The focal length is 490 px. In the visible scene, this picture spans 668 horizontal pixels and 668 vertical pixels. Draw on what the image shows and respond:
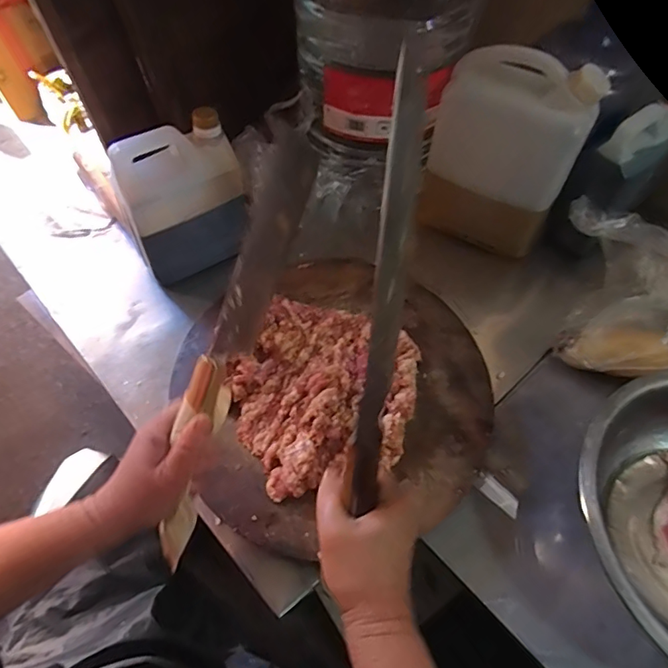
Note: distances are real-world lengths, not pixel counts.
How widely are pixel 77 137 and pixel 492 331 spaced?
3.614 feet

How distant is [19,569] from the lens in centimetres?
33.0

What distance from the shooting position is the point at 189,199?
2.199 feet

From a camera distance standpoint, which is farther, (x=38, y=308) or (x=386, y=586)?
(x=38, y=308)

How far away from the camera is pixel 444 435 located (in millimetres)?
572

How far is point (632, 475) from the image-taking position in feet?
2.00

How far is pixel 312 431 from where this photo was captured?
52.6 centimetres

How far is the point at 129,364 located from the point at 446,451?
17.17 inches

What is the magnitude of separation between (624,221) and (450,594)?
0.60m

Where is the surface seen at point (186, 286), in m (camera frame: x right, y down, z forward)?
(-0.229, -0.073, 0.762)

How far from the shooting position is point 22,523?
13.73 inches

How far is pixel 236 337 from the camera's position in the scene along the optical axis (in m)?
0.40

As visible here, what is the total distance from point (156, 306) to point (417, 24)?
21.22 inches

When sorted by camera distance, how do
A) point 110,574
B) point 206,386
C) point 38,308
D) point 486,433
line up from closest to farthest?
point 206,386
point 110,574
point 486,433
point 38,308

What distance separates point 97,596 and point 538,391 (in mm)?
582

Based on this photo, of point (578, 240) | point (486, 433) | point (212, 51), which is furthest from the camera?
point (578, 240)

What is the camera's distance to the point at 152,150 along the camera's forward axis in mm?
622

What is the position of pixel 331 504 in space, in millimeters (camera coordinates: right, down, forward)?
(-2, 116, 334)

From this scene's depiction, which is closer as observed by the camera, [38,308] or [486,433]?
[486,433]

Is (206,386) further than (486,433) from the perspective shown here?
No

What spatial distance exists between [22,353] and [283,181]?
3.916 feet

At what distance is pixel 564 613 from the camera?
20.61 inches

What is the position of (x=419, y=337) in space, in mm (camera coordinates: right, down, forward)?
(113, 5, 650)
